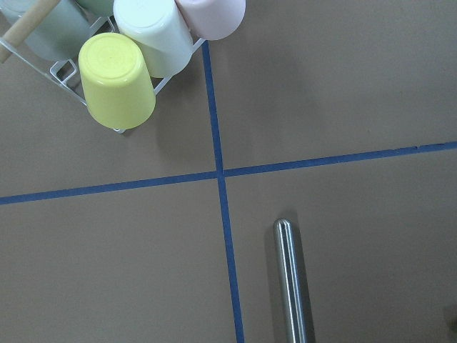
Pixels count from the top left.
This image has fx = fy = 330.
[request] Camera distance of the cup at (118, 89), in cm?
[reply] 30.7
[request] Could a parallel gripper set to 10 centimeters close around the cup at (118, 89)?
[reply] yes
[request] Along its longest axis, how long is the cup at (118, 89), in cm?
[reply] 9.7
